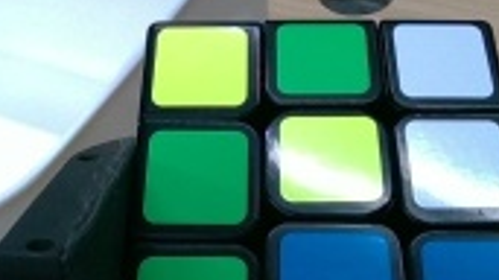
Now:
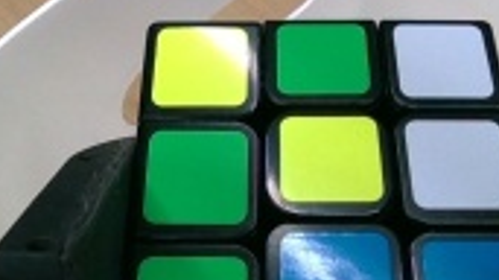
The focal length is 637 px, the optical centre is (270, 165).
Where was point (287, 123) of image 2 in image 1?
moved
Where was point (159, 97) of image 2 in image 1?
moved
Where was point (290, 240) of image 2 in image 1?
moved
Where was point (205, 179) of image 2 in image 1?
moved
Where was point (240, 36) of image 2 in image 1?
moved
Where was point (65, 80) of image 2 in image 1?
out of view
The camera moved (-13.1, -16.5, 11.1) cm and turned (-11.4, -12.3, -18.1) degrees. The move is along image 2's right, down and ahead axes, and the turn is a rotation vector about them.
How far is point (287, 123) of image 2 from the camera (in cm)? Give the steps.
Same point in image 1: it moved, so can't triangulate
Depth ~ 9.6 cm
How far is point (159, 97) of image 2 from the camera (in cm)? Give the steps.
Same point in image 1: it moved, so can't triangulate
Depth ~ 9.8 cm
